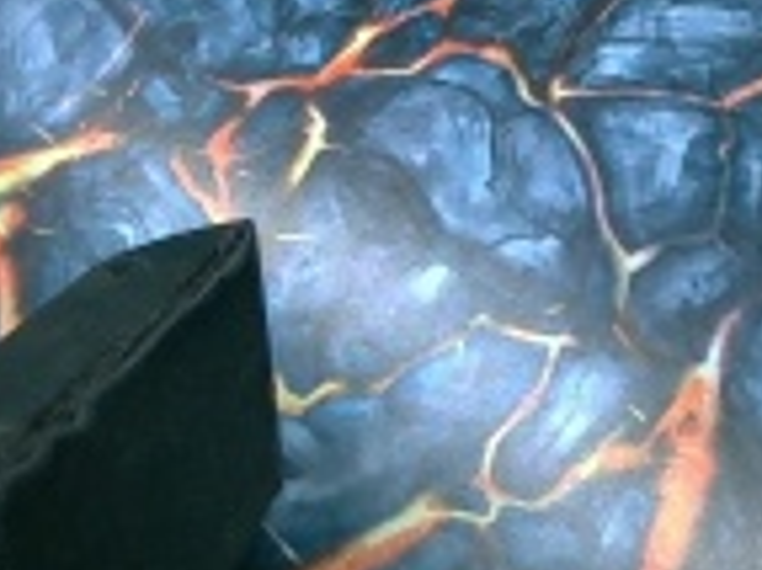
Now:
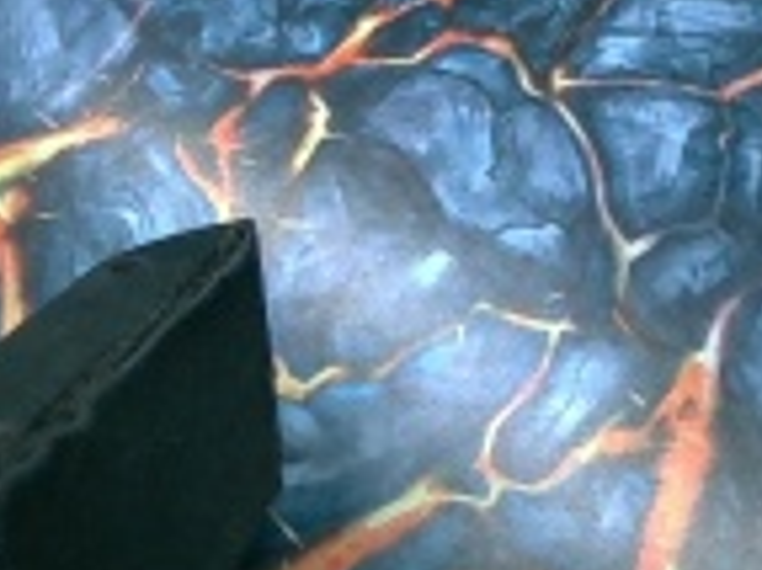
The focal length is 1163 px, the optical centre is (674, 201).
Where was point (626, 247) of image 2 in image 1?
[626, 259]
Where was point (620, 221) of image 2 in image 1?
[620, 232]
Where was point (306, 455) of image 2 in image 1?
[304, 471]
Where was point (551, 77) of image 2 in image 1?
[550, 87]
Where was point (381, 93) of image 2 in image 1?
[378, 103]
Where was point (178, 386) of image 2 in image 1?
on the gripper
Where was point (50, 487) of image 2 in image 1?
on the gripper
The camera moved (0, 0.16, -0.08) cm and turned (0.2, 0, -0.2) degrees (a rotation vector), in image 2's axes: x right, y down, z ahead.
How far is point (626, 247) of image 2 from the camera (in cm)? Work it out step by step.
Match in image 1: (626, 259)
Lens distortion: small
Corrected for the turn = (626, 259) rotated by (-0.2, 0, 0.2) degrees = (626, 263)
Shift in y = 263 - 247 = 16 px
Pixels from centre = 263 - 201 = 62 px
Depth = (focal length * move down - pixels from centre * move ahead) / shift = (1163 * 0.16 - 62 * (-0.08)) / 16 = (186.08 - (-4.96)) / 16 = 191.04 / 16 = 11.9 cm
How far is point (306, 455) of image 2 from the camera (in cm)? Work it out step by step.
Match in image 1: (304, 471)
Lens distortion: small
Corrected for the turn = (304, 471) rotated by (-0.2, 0, 0.2) degrees = (303, 474)
Shift in y = 474 - 455 = 19 px
Pixels from centre = 474 - 201 = 273 px
Depth = (focal length * move down - pixels from centre * move ahead) / shift = (1163 * 0.16 - 273 * (-0.08)) / 19 = (186.08 - (-21.84)) / 19 = 207.92 / 19 = 10.9 cm
